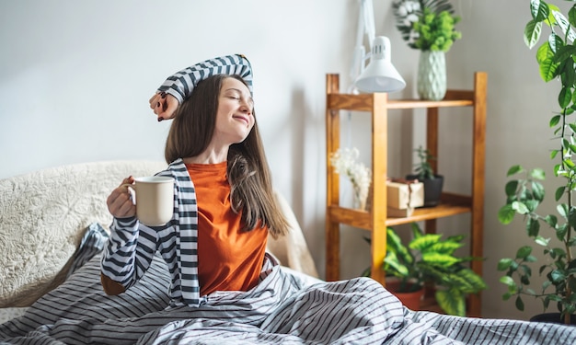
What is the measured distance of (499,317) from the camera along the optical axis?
119 inches

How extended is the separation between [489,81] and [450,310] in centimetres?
96

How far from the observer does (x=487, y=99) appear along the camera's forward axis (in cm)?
304

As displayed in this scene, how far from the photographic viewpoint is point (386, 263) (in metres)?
2.70

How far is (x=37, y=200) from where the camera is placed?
2.17m

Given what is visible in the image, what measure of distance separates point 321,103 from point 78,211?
1.09 meters

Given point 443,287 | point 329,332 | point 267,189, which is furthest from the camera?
point 443,287

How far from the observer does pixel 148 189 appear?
144cm

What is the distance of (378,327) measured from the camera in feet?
5.17

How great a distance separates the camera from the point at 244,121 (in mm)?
1766

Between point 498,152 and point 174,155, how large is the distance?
5.42ft

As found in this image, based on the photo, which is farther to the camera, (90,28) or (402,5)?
(402,5)

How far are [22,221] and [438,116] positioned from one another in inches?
71.8

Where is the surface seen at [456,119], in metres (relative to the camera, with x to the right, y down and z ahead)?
(0.72, -0.23, 3.17)

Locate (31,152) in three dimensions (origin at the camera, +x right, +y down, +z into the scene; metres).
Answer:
(-0.78, -0.06, 2.26)

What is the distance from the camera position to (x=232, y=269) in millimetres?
1740

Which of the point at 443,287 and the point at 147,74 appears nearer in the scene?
the point at 147,74

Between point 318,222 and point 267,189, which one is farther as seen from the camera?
point 318,222

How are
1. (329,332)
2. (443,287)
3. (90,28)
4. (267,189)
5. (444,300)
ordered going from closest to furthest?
1. (329,332)
2. (267,189)
3. (90,28)
4. (444,300)
5. (443,287)

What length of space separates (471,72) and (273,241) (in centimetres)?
115

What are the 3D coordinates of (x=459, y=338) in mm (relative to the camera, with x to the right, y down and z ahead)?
(380, 367, 1641)

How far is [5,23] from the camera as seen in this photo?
7.06 feet

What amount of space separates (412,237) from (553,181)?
72 cm
